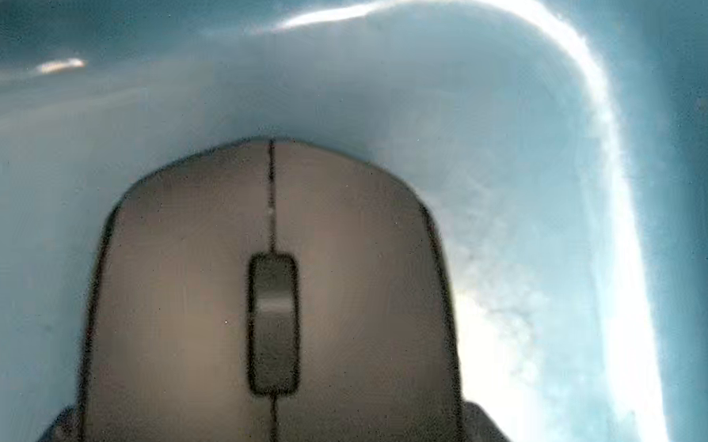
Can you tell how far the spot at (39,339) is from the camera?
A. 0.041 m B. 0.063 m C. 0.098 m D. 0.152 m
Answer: C
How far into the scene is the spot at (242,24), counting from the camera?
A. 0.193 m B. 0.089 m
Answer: B
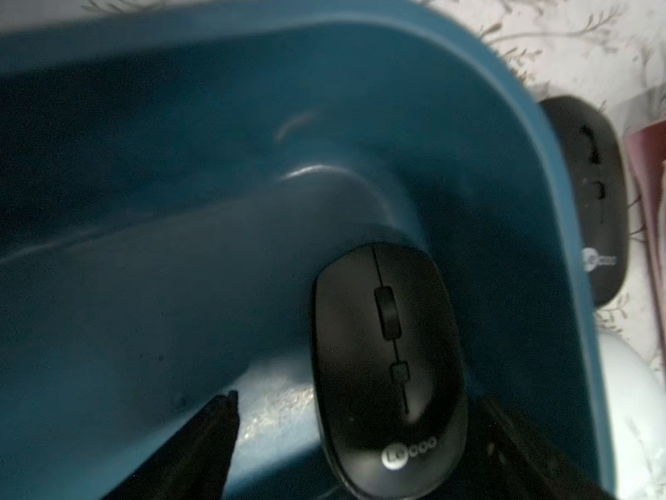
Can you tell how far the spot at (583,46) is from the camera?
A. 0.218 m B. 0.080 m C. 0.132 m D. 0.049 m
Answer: C
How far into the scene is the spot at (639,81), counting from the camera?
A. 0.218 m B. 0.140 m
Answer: B
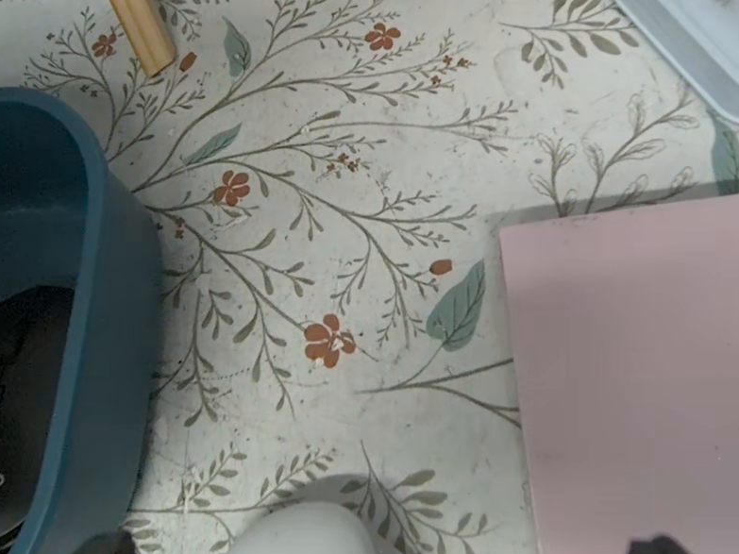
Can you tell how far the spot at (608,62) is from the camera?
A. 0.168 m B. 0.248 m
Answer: B
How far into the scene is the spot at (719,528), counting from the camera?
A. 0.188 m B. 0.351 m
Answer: A
